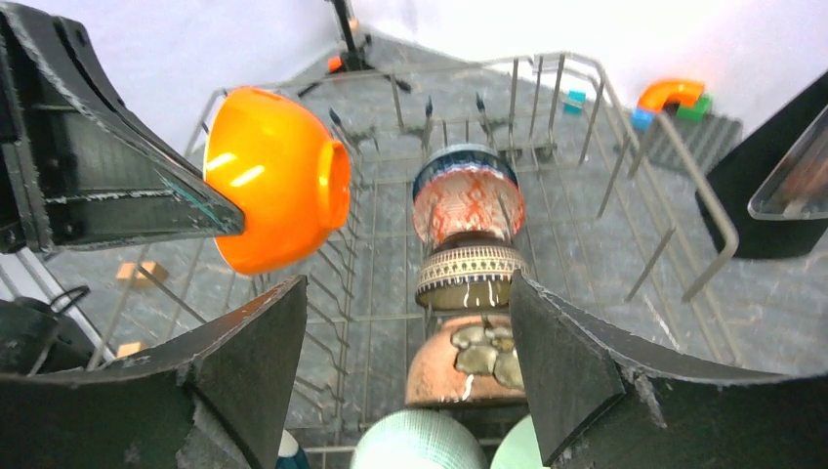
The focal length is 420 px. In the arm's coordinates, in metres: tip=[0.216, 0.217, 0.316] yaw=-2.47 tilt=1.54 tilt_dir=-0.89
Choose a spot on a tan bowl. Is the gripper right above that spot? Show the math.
Tan bowl: at (464, 371)
Spot straight below the gripper: (449, 427)
Error right in the picture ≈ 0.014 m
Error up in the picture ≈ 0.026 m
Picture right, in the arm's axes = (cos(yaw), sin(yaw)) = (cos(-2.47), sin(-2.47)) = (-0.783, -0.622)
Picture up, in the arm's axes = (-sin(yaw), cos(yaw)) = (0.622, -0.783)
Move = error right · picture right + error up · picture up = 0.014 · (-0.783, -0.622) + 0.026 · (0.622, -0.783) = (0.005, -0.029) m
New position = tip + move = (0.216, 0.217) + (0.005, -0.029) = (0.221, 0.188) m
Length of the move = √(0.005² + (-0.029)²) = 0.029 m
Lined up (within 0.02 m)? 0.029 ≥ 0.02, so no
